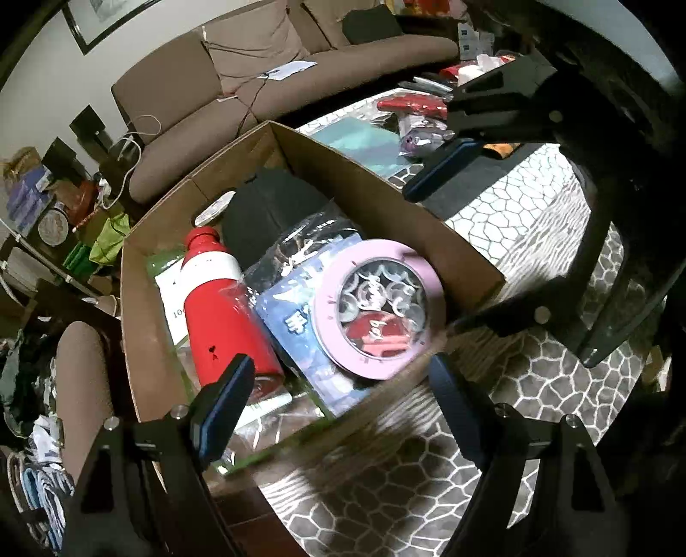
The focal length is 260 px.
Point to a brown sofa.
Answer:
[257,86]

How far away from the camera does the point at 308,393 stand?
0.251 meters

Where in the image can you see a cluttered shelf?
[43, 206]

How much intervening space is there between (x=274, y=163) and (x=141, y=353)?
297 millimetres

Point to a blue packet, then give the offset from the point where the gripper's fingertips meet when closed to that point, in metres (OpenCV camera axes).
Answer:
(292, 317), offset (-0.043, -0.009, 0.096)

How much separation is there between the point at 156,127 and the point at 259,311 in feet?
4.846

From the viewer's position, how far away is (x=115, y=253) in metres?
0.912

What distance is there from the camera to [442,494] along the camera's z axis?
7.61 inches

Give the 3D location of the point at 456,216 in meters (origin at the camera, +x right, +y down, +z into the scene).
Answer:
(0.164, -0.102, 0.346)

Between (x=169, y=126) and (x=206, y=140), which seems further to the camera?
(x=169, y=126)

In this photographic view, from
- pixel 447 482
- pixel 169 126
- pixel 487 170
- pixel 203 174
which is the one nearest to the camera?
pixel 447 482

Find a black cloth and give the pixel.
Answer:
(270, 206)

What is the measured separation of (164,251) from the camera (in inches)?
12.47

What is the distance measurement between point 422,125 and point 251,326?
1.388ft

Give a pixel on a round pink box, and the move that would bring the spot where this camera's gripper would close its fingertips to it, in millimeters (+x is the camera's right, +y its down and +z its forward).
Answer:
(377, 309), offset (27, -19, 66)

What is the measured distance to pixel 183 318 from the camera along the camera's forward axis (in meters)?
0.247

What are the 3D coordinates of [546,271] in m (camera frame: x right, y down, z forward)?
(0.273, -0.021, 0.276)

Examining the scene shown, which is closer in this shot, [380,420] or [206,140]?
[380,420]

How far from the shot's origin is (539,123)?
0.249 feet

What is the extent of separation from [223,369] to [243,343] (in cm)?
2.5

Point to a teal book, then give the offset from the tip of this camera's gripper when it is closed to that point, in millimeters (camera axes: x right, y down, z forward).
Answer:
(365,142), offset (46, -321, 333)

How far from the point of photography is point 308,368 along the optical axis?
0.225 m

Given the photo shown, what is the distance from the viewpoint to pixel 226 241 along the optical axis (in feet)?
0.923
